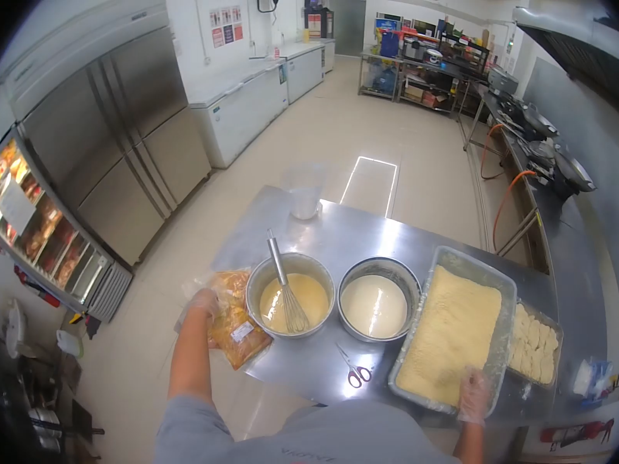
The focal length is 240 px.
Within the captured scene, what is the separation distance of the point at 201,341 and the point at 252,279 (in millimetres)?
254

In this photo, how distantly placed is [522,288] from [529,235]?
183.0 centimetres

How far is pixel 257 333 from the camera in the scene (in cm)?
63.1

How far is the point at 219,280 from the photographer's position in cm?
71.5

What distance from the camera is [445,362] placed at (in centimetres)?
53.5

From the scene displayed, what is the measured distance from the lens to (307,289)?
72.9cm

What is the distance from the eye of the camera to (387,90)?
3653 mm

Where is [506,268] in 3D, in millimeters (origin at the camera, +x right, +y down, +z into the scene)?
(832, 153, 740)

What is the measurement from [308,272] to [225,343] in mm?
321

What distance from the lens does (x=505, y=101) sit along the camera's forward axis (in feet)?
6.670

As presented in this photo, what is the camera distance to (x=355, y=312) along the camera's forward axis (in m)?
0.680

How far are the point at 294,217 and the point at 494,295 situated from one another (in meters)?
0.815

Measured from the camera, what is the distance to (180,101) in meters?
1.532

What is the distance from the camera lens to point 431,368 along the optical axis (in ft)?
1.743

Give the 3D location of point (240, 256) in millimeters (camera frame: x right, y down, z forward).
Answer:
(-248, 87, 827)

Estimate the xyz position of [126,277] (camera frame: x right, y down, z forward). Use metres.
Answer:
(-1.703, 0.412, 1.691)
